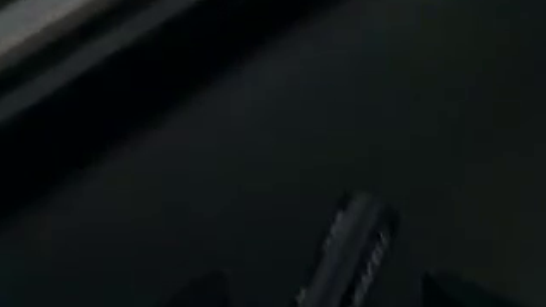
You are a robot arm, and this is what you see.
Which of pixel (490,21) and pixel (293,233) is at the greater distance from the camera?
pixel (490,21)
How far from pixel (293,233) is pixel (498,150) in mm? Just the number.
54
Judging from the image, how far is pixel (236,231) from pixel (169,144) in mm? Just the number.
30
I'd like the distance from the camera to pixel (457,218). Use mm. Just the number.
128
